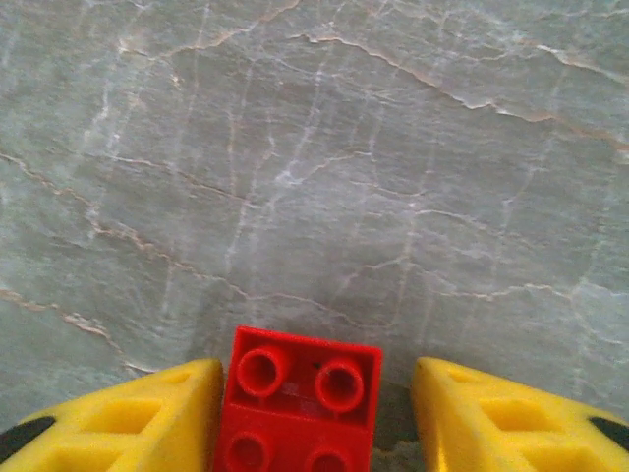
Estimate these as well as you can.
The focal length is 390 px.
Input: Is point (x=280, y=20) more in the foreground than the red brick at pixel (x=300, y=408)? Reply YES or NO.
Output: NO.
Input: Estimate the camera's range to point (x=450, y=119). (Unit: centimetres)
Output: 10.4 cm.
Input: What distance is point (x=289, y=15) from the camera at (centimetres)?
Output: 11.6 cm.
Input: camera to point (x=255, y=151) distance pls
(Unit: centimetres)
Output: 10.9 cm.
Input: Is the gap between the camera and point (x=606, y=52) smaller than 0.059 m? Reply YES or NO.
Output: NO.
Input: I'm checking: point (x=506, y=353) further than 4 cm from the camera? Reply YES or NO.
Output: YES.
